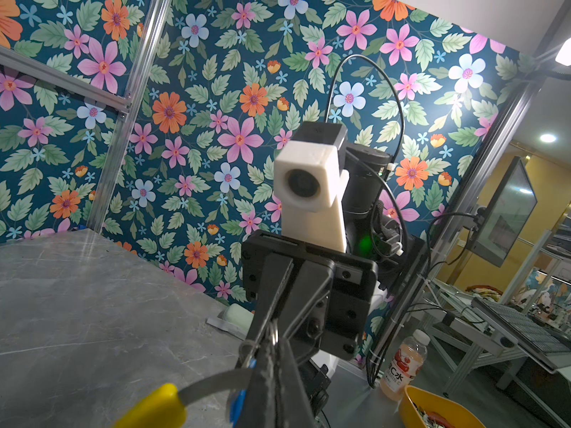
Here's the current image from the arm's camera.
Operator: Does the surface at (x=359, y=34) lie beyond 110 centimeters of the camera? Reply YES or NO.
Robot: NO.
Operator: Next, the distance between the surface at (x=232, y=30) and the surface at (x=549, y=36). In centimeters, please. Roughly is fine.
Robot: Roughly 88 centimeters.
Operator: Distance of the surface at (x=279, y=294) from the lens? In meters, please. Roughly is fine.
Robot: Roughly 0.15 meters.
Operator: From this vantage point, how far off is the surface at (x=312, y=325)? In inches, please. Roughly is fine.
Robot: Roughly 6 inches.
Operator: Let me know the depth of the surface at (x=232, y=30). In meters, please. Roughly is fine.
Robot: Roughly 0.70 meters.
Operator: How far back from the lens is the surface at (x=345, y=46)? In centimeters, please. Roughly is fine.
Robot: Roughly 66 centimeters.
